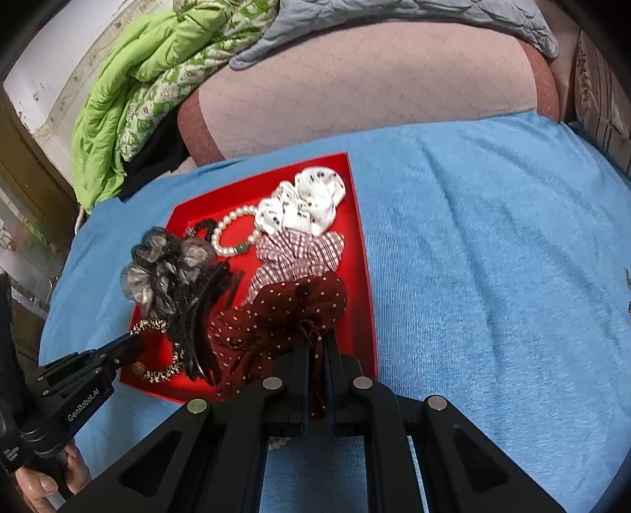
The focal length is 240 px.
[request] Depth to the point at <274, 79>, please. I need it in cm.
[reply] 29.4 cm
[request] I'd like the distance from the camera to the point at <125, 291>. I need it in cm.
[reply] 19.9 cm
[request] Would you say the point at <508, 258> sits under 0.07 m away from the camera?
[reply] Nope
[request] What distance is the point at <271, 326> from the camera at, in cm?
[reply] 11.8 cm
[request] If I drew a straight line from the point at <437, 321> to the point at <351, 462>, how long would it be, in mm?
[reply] 113 mm
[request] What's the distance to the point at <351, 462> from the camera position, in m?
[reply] 0.119 m
